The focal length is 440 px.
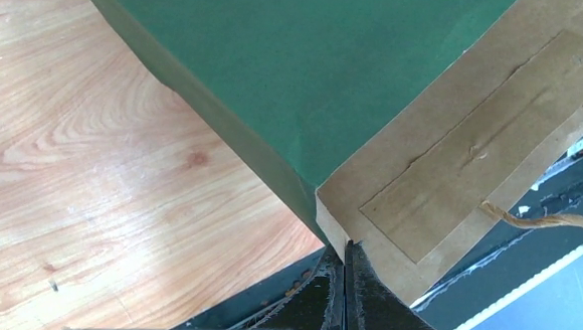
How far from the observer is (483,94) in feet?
0.693

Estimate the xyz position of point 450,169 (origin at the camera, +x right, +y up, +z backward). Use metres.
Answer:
(0.075, -0.002, -0.197)

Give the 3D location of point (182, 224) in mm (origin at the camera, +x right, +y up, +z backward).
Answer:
(-85, -48, -356)

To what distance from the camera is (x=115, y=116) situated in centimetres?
33.8

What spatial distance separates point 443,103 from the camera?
8.53 inches

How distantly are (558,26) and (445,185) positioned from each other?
0.344 ft

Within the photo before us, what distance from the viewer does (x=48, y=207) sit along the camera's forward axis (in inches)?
13.14

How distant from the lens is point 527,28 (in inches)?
8.59

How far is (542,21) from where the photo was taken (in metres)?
0.216

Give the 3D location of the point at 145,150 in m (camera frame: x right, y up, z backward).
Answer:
(-0.108, 0.010, -0.345)

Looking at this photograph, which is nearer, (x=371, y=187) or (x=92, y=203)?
(x=371, y=187)

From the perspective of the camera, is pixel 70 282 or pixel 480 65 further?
pixel 70 282

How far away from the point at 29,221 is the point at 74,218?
2.8cm

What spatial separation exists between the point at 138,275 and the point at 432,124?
259mm

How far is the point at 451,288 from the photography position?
0.420 m

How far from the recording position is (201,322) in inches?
14.73

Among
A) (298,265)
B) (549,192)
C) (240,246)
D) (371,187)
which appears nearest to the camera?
(371,187)

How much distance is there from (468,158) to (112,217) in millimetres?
266

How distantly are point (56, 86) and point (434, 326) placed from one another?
0.387 metres

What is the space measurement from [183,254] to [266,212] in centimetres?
7.4

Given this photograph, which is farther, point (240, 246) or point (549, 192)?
point (549, 192)

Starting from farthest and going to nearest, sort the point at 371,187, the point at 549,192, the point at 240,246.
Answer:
the point at 549,192
the point at 240,246
the point at 371,187

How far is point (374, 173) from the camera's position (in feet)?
0.686
